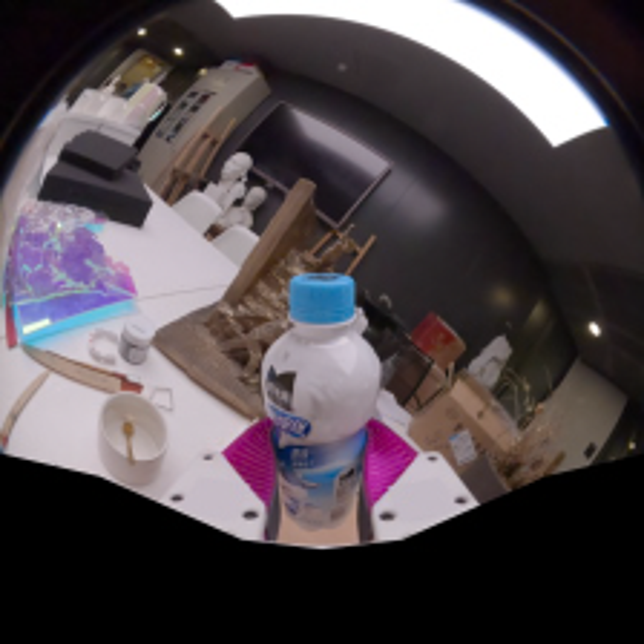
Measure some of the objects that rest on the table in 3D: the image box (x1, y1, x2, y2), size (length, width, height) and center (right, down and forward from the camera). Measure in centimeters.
small glass jar: [118, 319, 155, 365]; [5.3, 4.5, 5.7]; [-29.3, 3.5, 31.2] cm

